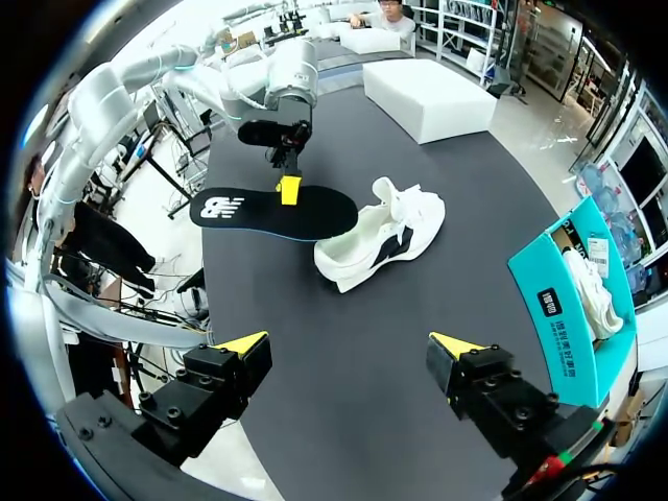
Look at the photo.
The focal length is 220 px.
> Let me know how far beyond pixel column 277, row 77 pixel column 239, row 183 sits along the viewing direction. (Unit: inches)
12.3in
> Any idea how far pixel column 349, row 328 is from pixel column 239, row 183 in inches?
20.6in
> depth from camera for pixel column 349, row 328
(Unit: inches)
15.7in
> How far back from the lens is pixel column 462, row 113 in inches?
18.5in
